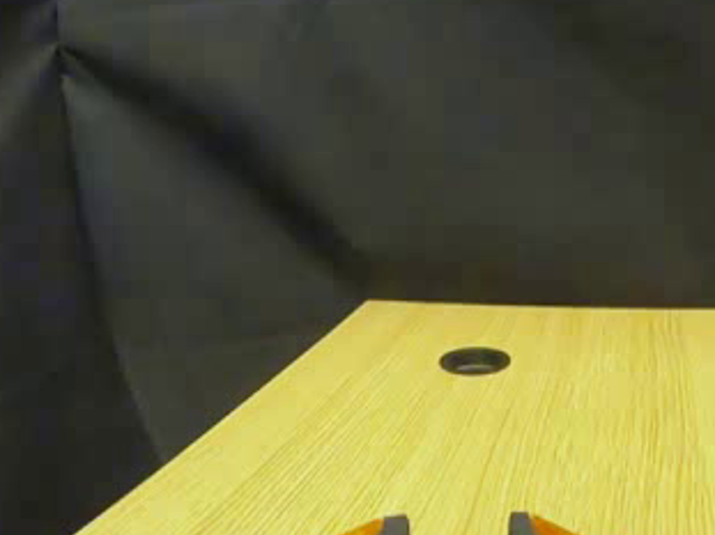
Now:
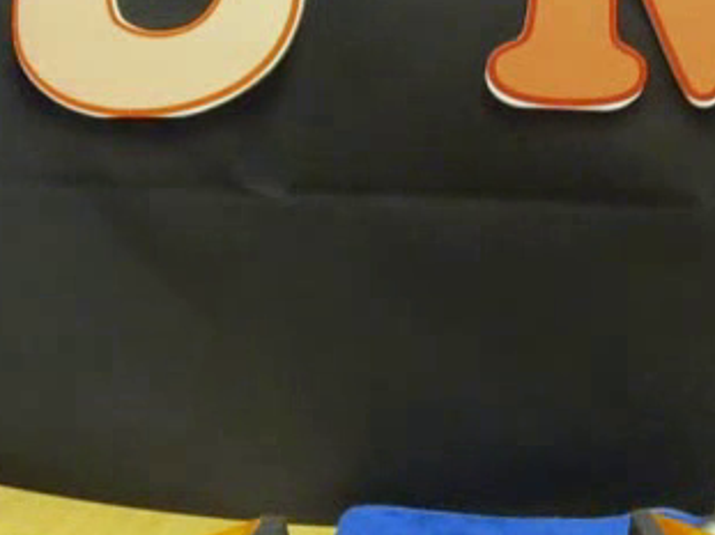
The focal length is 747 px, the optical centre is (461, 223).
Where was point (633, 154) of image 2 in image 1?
out of view
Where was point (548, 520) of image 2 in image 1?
out of view
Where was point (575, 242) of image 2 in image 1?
out of view
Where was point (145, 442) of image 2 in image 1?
[577, 232]
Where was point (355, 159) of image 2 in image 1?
out of view
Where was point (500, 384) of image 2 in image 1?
out of view
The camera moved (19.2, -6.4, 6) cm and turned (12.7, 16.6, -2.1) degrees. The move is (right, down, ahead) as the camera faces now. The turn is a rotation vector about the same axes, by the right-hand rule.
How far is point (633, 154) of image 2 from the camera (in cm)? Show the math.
Same point in image 1: out of view, so can't triangulate
Depth ≈ 55.1 cm
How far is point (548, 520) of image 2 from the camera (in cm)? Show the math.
Same point in image 1: out of view, so can't triangulate
Depth ≈ 58.0 cm
